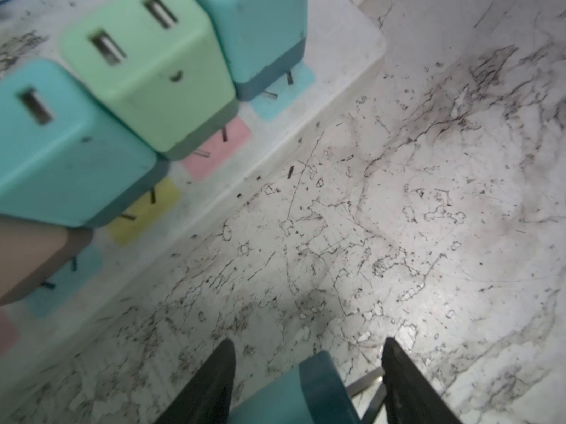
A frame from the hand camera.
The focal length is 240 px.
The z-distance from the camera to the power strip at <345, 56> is 11 centimetres.
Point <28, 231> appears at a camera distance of 9 centimetres.
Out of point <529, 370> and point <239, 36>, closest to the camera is point <239, 36>.
